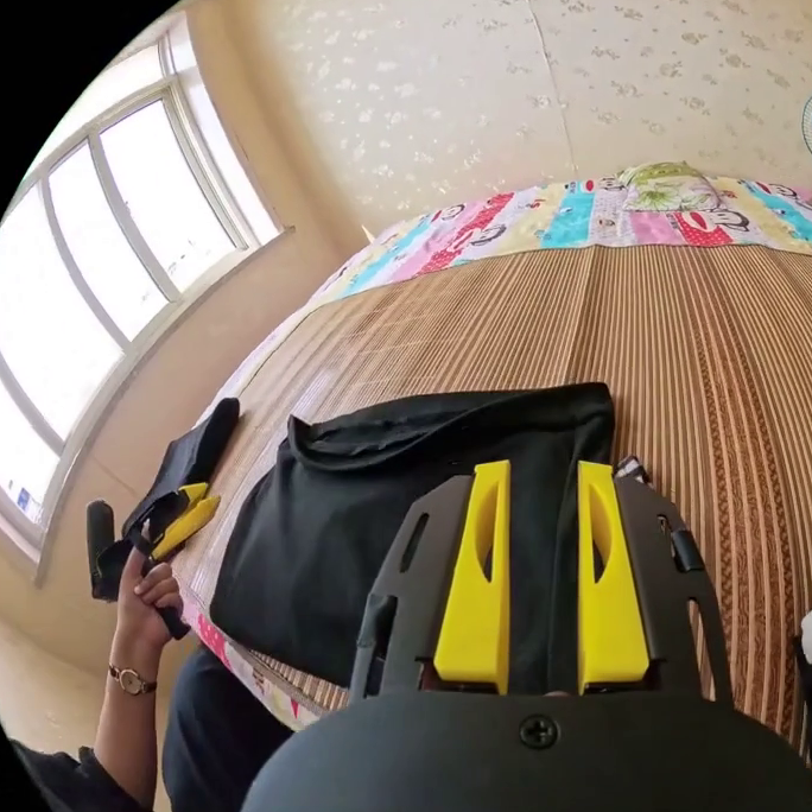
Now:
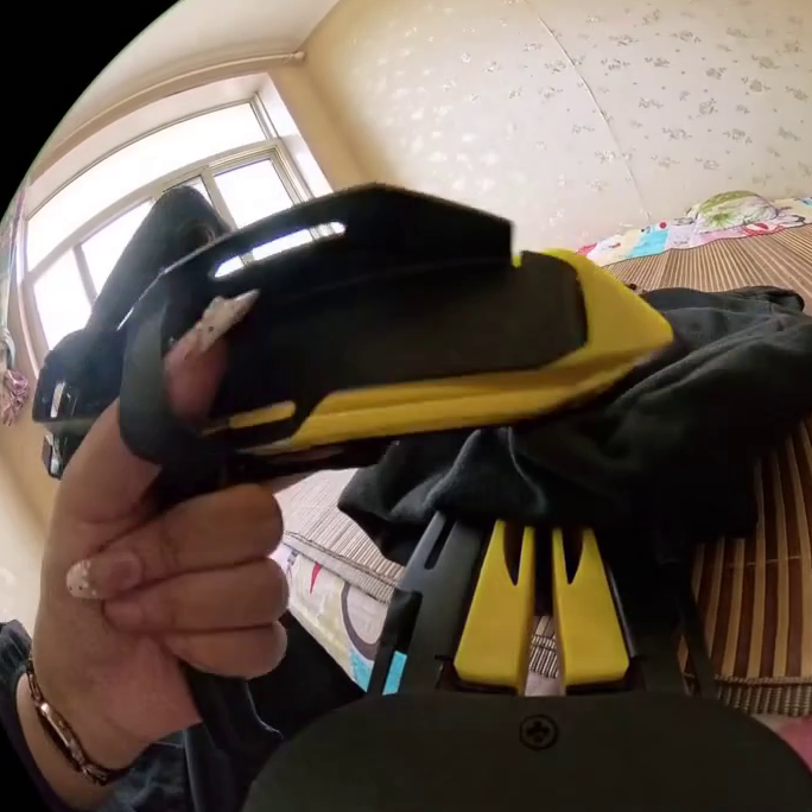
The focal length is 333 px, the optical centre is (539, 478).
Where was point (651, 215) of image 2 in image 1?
[578, 170]
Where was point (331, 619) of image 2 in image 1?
hidden
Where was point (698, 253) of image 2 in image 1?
[625, 264]
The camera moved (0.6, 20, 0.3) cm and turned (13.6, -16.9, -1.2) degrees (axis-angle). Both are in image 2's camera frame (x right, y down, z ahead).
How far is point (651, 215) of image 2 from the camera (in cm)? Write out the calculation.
In image 1: (578, 170)
Lens distortion: too large to triangulate
Depth ≈ 119.7 cm
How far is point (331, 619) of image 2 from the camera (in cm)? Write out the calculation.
In image 1: hidden, so can't triangulate
Depth ≈ 19.9 cm
